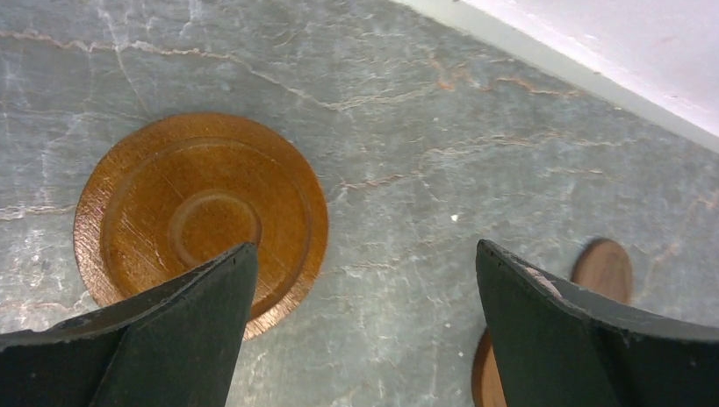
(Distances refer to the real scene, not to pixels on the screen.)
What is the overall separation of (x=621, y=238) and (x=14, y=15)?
0.447 metres

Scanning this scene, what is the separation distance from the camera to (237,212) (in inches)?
7.21

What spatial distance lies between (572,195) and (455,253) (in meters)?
0.135

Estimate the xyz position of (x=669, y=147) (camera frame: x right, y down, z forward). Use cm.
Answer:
(32.6, -5.9, 38.6)

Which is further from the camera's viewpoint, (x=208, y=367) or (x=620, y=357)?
(x=208, y=367)

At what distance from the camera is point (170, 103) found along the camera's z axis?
17.5 cm

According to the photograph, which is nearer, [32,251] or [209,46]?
[32,251]

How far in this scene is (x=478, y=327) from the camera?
270mm

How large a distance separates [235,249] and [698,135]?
52.4 cm

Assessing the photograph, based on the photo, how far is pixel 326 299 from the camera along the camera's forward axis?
215 mm

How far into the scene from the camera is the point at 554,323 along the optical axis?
0.279ft

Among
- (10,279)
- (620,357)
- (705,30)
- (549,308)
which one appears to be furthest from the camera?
(705,30)

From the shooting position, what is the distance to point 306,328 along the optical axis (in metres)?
0.210

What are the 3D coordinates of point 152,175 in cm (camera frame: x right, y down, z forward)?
(-8.9, -1.2, 16.5)

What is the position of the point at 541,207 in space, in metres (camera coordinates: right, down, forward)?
(0.144, 0.003, 0.295)

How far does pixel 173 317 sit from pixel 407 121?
0.597 ft

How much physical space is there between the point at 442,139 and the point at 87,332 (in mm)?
216

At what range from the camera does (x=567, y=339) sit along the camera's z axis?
7.9 centimetres

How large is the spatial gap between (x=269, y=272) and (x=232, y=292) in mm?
69

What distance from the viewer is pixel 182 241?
17.3 cm

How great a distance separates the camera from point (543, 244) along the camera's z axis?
29.9cm

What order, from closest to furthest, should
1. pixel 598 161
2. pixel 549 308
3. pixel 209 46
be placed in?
1. pixel 549 308
2. pixel 209 46
3. pixel 598 161

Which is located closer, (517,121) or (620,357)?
(620,357)
